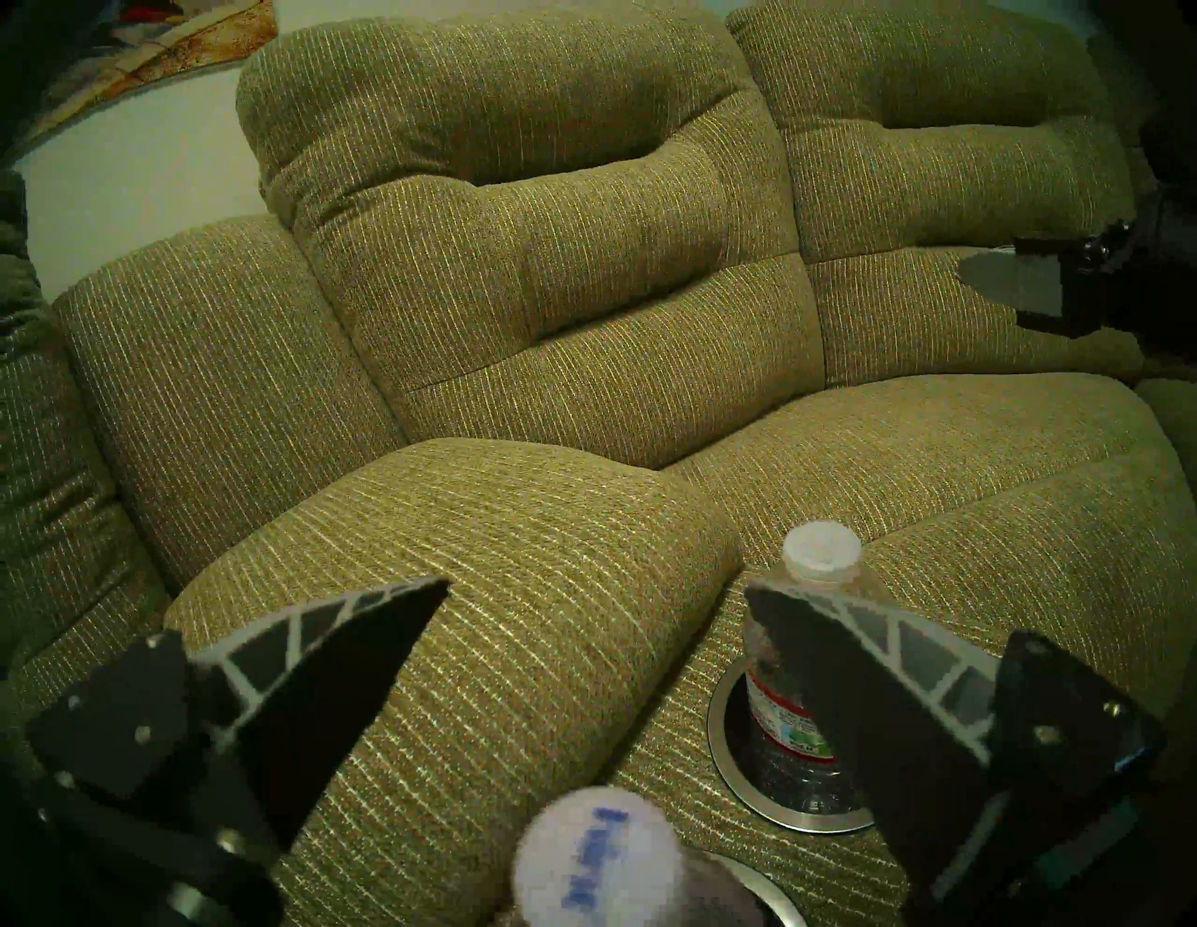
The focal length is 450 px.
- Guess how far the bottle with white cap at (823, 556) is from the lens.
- 15.3 cm
